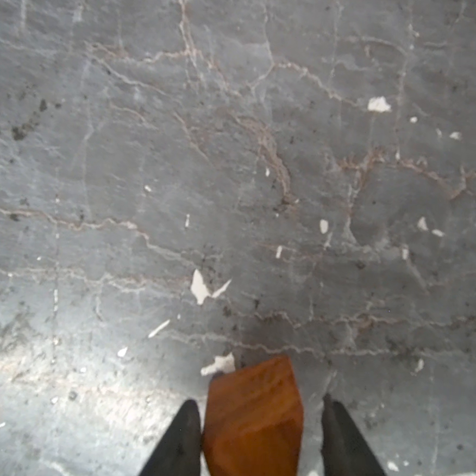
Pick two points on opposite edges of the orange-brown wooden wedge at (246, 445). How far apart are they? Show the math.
Physical span ≈ 2.2 cm
Edge pixels: (202, 445), (300, 445)
Span in pixels = 300 − 202 = 98 px
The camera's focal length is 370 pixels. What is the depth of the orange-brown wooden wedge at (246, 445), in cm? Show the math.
Distance = focal length × physical span ÷ span in pixels = 370 × 2.2 ÷ 98 = 8.3 cm
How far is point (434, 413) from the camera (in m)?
0.120
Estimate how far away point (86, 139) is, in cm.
10.6
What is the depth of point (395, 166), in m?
0.113
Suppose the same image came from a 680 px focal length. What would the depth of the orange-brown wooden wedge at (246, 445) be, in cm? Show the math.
Distance = focal length × physical span ÷ span in pixels = 680 × 2.2 ÷ 98 = 15.3 cm
